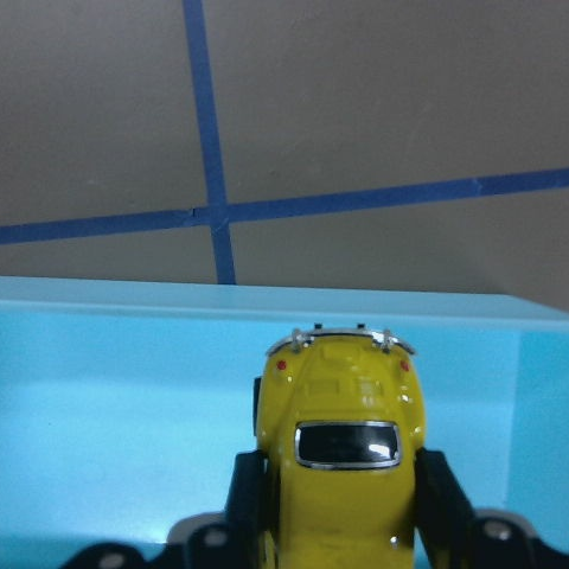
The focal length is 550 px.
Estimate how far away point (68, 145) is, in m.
0.29
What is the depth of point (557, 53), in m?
0.27
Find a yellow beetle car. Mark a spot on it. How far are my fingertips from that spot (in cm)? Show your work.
Where the fingertips would meet: pixel (339, 486), depth ≈ 16.0 cm
Yellow beetle car: pixel (338, 411), depth ≈ 14.1 cm
Ahead = object depth - fingertip depth = 14.1 - 16.0 = -1.9 cm
Right of the fingertips ≈ -0.2 cm
Down from the fingertips ≈ -2.6 cm
Straight-line distance = √(ahead² + right² + down²) = √((-1.9)² + (-0.2)² + (-2.6)²) = 3.2 cm
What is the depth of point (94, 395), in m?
0.30
